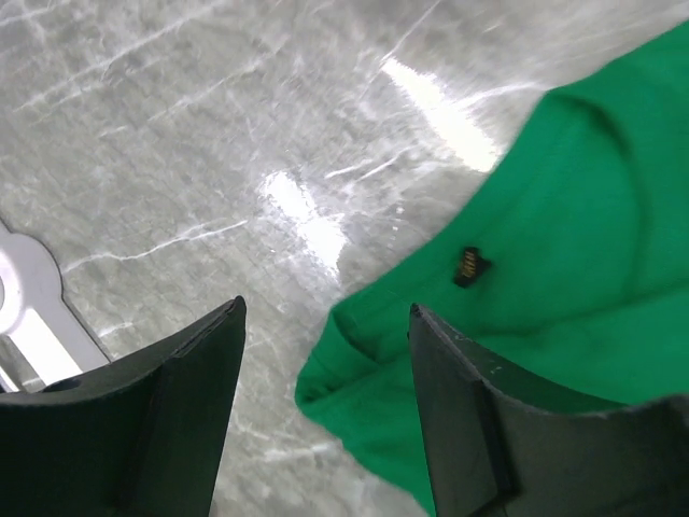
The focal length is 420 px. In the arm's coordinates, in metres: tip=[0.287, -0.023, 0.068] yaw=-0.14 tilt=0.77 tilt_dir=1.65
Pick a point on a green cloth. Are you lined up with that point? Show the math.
Green cloth: at (579, 218)
Going straight down, the gripper lands at: (358, 280)
Error right in the image ≈ 0.096 m
Error up in the image ≈ 0.033 m
Image right, in the arm's axes = (cos(yaw), sin(yaw)) = (cos(-0.14), sin(-0.14)) = (0.990, -0.140)
Image up, in the arm's axes = (-sin(yaw), cos(yaw)) = (0.140, 0.990)
Move = error right * image right + error up * image up = 0.096 * (0.990, -0.140) + 0.033 * (0.140, 0.990) = (0.100, 0.019) m
Target = tip + move = (0.287, -0.023) + (0.100, 0.019) = (0.387, -0.004) m
Length of the move = sqrt(0.100^2 + 0.019^2) = 0.102 m
Lined up (within 0.02 m)? 0.102 >= 0.02, so no
